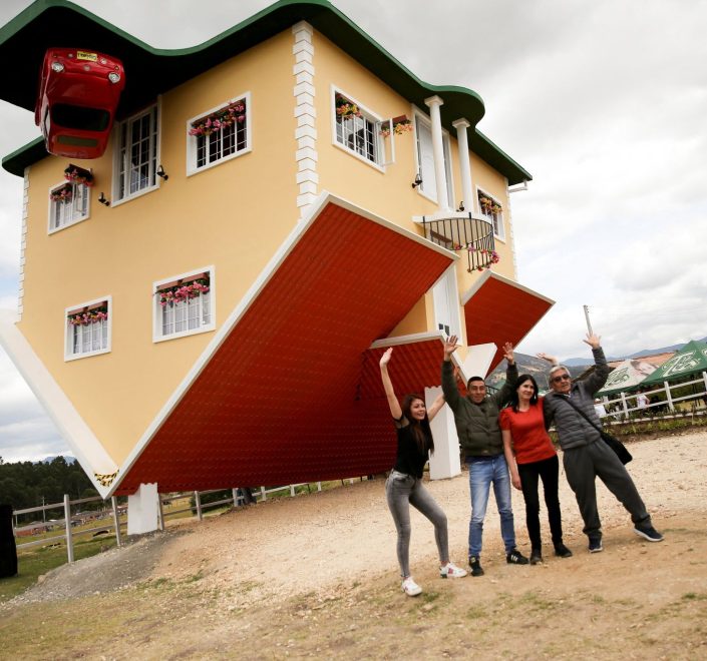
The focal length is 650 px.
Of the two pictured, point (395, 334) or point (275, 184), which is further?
point (395, 334)

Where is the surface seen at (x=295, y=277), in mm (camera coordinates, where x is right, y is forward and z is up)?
(-996, 11094, 902)

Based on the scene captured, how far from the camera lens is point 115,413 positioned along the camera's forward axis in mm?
13992

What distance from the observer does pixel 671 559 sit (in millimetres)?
5441

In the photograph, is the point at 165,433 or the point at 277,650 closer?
the point at 277,650

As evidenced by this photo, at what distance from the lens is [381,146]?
13.8 metres

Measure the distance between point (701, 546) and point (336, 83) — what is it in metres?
10.3

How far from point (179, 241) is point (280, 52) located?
13.7 ft

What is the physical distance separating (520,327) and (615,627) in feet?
53.6

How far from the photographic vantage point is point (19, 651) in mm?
6957

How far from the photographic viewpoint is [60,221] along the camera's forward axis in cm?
1595

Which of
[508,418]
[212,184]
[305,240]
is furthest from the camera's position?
[212,184]

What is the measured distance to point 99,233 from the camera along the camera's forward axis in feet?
48.5

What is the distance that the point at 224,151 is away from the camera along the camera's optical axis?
42.7ft

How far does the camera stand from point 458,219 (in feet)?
47.2

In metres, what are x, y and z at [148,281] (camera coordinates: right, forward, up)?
(-4.28, 13.55, 1.02)

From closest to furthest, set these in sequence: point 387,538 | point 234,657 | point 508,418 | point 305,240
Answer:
point 234,657 < point 508,418 < point 387,538 < point 305,240

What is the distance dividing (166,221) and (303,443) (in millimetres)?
5970

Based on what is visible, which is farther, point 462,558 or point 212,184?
point 212,184

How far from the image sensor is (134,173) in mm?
14562

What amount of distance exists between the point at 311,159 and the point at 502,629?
28.6ft

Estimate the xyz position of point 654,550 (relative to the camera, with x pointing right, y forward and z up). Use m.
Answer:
(2.71, 5.82, -1.98)

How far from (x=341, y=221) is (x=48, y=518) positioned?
6784 cm
